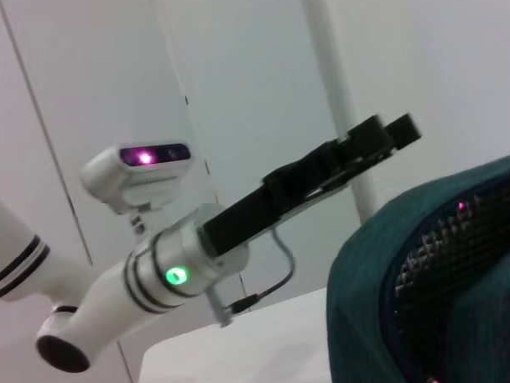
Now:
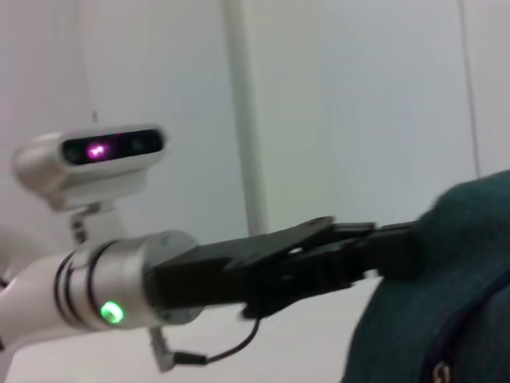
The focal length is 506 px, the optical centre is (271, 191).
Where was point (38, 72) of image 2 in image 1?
[131, 68]
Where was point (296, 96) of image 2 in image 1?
[386, 45]
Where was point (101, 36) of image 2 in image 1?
[183, 20]
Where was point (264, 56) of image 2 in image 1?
[346, 8]
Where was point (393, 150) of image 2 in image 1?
[504, 92]
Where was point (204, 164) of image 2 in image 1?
[299, 131]
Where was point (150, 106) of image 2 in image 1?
[238, 82]
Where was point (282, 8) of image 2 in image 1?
out of view
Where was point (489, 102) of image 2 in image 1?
out of view
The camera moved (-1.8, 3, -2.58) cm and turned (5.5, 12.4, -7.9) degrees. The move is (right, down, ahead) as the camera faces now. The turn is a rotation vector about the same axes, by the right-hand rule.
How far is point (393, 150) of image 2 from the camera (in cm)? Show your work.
In image 1: (504, 92)
Lens distortion: small
Without the rotation = (504, 92) rotated by (-5.5, -12.4, 7.9) degrees = (387, 170)
Disparity in y = 170 - 150 = 20 px
Pixels from centre = 170 - 191 = -21 px
Depth = (focal length × move down - pixels from centre × move ahead) / disparity = (506 × 3 - (-21) × (-2.58)) / 20 = (1518 - 54.18) / 20 = 1463.82 / 20 = 73.2 cm
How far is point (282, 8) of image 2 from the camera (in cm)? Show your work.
In image 1: out of view, so can't triangulate
Depth ≈ 96.0 cm
